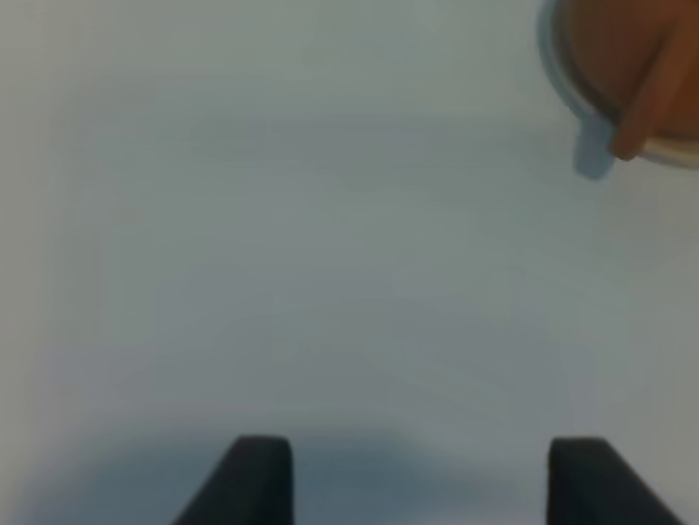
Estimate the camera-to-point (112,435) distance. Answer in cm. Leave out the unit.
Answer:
34.3
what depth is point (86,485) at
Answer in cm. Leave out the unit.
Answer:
33.6
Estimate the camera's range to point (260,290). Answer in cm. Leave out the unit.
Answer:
37.0
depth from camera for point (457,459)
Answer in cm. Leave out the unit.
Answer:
34.9
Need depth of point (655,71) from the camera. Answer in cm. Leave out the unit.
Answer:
37.0
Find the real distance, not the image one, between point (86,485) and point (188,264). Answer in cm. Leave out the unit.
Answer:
7.7
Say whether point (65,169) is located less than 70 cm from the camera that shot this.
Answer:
Yes.
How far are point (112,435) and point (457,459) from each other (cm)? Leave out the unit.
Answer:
10.4
